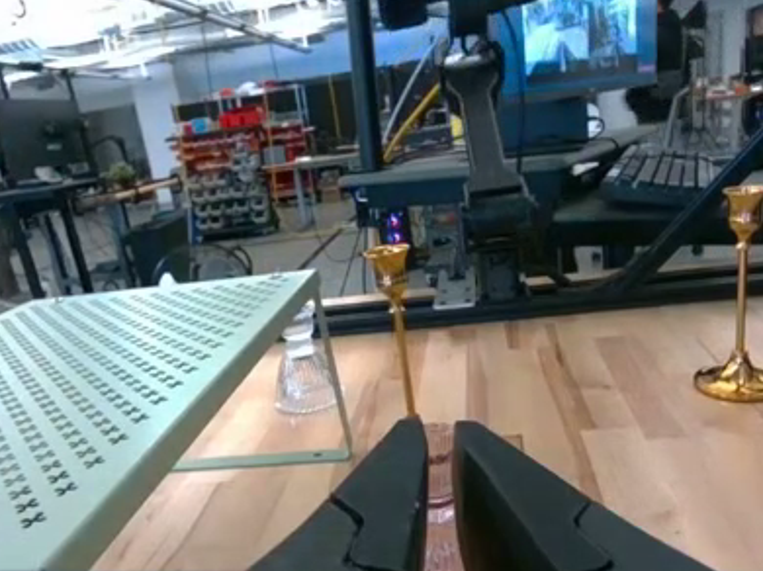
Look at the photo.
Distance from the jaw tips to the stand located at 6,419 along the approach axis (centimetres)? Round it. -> 12 centimetres
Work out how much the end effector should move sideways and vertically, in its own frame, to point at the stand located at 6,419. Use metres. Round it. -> left: 0.15 metres, down: 0.06 metres
